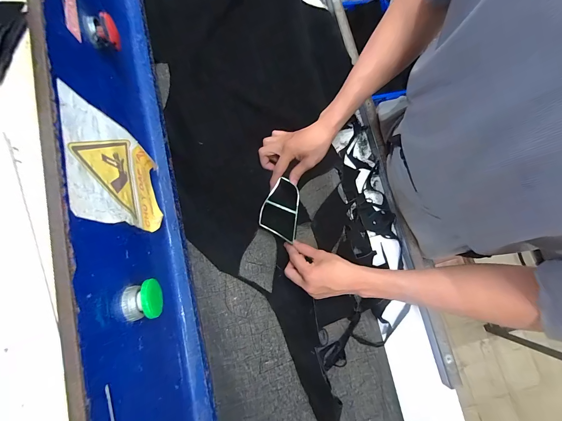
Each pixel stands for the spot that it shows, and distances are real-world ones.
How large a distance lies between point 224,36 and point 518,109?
1.888 feet

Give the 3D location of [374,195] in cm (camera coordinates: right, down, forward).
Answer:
(19.9, -3.0, 54.8)

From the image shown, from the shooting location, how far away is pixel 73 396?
6.99 inches

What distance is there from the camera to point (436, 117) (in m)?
0.317

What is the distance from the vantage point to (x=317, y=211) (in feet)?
1.650

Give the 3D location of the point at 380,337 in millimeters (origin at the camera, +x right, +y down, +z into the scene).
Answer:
(183, 235, 474)

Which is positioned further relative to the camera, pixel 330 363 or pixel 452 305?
pixel 330 363

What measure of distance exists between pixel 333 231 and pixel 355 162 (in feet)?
0.562

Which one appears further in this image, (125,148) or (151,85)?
(151,85)

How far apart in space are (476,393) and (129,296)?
186.5 cm

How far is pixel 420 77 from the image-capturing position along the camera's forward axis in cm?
33.3

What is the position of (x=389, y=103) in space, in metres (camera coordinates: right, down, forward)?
(0.234, -0.231, 0.557)

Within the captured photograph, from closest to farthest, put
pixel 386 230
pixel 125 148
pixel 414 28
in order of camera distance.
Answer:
pixel 125 148, pixel 414 28, pixel 386 230

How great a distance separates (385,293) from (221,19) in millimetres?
653

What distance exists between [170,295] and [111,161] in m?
0.195

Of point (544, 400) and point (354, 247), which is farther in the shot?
point (544, 400)

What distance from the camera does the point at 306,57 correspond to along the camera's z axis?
22.97 inches

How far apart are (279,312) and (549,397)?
192.0 cm

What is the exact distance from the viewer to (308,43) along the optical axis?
587 mm

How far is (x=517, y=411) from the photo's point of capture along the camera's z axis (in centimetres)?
138.2

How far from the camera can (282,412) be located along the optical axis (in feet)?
1.469

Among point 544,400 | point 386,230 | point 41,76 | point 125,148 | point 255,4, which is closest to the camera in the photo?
point 41,76

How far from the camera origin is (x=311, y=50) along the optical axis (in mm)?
585
